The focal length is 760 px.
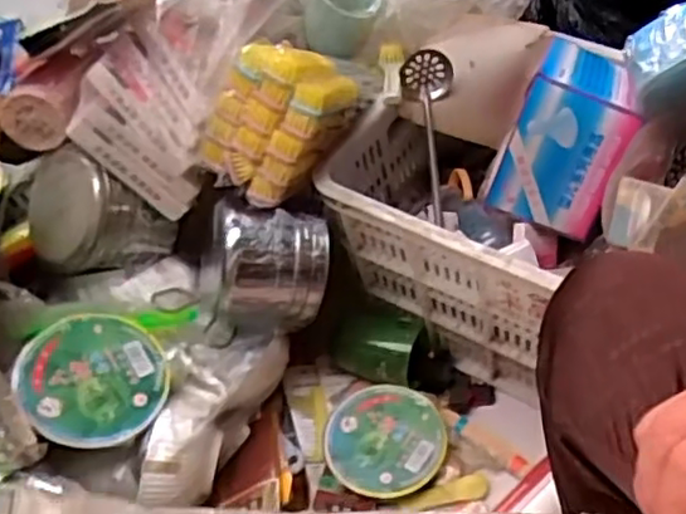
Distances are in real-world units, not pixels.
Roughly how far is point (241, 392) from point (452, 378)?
0.264 m

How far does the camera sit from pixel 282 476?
2.797 feet

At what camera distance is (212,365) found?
2.846ft

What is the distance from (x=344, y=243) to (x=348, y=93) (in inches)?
7.36

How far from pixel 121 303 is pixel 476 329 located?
395 mm

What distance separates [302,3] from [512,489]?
2.073 ft

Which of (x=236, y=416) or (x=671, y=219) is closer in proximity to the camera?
(x=671, y=219)

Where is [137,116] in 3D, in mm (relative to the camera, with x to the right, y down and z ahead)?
(-205, -149, 845)

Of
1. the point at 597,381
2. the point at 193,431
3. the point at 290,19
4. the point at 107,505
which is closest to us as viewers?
the point at 107,505

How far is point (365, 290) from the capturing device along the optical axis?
3.212 ft

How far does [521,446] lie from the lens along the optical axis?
35.37 inches

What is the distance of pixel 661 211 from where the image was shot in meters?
0.717

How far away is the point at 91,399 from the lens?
82.2 centimetres

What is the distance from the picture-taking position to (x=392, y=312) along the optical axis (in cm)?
96.8

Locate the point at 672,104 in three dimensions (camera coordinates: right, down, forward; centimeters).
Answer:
(33.3, -15.4, 71.7)

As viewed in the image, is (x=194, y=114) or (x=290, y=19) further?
(x=290, y=19)

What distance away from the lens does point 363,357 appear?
3.194ft

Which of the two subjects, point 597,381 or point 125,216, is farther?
point 125,216

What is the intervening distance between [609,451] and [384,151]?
1.873ft

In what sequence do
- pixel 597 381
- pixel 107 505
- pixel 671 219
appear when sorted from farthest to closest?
pixel 671 219
pixel 597 381
pixel 107 505

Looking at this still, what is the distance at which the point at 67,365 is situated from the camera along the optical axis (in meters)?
0.828

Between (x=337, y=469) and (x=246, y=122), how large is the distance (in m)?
0.394

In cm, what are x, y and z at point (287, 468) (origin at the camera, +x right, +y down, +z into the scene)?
(-5.2, 22.5, 86.7)
